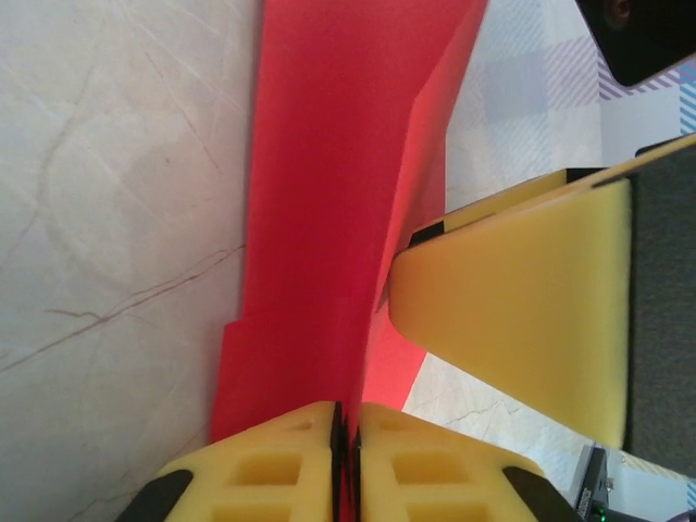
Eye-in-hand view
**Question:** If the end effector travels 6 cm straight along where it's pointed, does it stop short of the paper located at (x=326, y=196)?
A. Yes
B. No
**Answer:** B

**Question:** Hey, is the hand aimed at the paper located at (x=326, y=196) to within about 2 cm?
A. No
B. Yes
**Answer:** A

